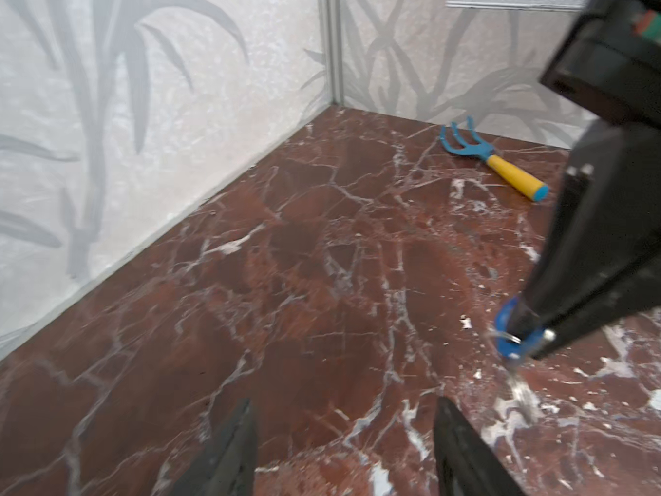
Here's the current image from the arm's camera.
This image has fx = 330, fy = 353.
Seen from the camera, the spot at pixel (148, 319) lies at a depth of 36 cm.
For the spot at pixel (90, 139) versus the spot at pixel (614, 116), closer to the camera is the spot at pixel (614, 116).
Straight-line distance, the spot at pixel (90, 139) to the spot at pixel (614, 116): 48 cm.
